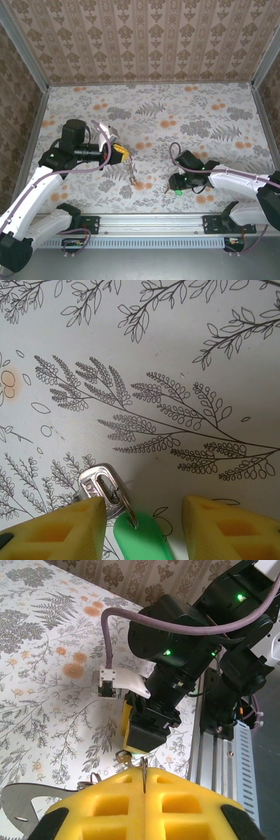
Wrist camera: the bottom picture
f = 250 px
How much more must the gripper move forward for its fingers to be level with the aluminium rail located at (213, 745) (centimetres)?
30.1 centimetres
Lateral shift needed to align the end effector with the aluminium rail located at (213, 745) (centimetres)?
13.7 centimetres to the right
